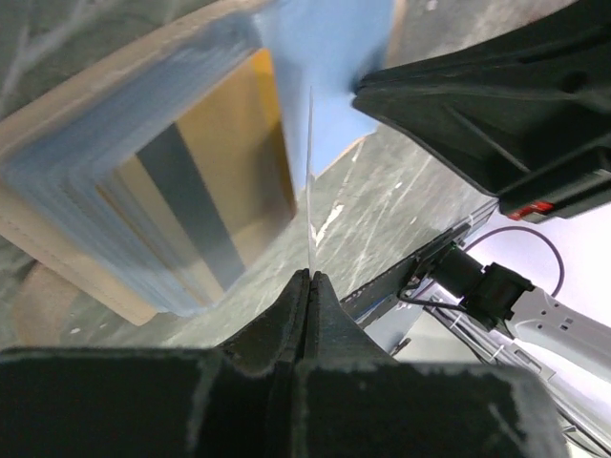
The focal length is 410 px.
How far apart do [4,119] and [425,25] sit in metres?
0.182

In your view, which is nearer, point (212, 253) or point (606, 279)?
point (212, 253)

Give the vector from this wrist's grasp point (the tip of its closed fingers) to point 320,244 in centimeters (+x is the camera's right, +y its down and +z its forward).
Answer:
(0.7, -0.8, 12.6)

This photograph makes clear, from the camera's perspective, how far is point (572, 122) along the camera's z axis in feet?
0.494

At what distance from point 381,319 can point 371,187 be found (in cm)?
36.3

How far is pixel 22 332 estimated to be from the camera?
0.445 ft

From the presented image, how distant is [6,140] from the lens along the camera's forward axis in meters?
0.100

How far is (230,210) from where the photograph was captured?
5.59 inches

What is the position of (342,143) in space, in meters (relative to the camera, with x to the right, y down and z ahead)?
(0.019, -0.043, 0.205)

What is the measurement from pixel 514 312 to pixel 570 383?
1.373 feet

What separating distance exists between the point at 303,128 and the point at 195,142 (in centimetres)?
6.6

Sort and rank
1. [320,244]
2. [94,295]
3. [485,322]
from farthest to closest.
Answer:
[485,322] > [320,244] > [94,295]

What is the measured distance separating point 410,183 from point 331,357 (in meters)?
0.277

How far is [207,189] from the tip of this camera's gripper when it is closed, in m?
0.050

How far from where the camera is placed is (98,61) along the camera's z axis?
4.07 inches

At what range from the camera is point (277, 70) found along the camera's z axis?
0.137 meters

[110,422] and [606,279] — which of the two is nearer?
[110,422]

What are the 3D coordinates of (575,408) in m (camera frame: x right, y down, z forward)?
(0.525, 0.350, 0.761)

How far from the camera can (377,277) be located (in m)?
0.454

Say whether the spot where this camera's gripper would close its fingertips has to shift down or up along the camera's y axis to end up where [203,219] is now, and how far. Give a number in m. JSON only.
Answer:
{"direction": "up", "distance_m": 0.021}

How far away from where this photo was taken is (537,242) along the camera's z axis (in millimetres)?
784

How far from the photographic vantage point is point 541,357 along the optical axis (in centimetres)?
79.9

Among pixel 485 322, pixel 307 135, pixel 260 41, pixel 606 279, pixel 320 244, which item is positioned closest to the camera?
pixel 260 41

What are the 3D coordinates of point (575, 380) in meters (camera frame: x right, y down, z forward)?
(0.525, 0.295, 0.762)

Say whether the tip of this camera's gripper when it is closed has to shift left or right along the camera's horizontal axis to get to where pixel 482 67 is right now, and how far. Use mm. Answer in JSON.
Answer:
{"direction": "right", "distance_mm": 63}

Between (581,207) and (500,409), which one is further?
(581,207)

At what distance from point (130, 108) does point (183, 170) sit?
2.0 cm
